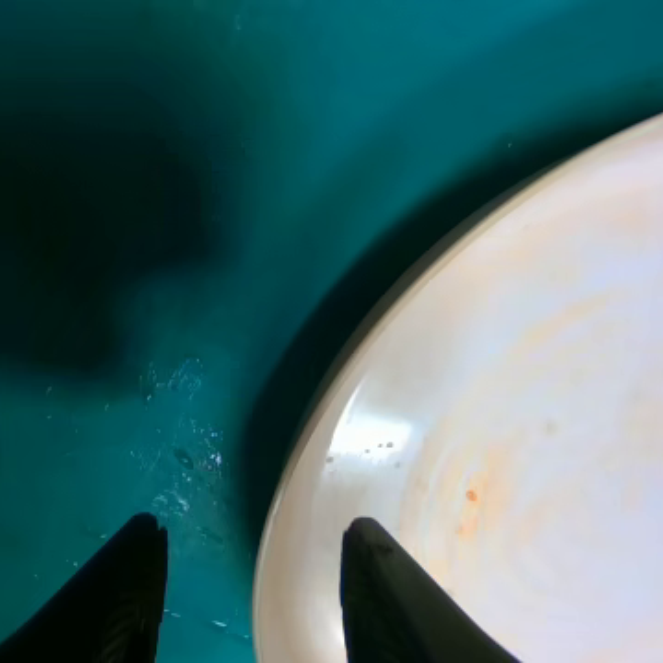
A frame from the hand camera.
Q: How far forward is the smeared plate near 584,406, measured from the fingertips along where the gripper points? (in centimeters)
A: 3.8
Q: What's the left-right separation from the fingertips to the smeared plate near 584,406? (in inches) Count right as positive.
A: +2.8
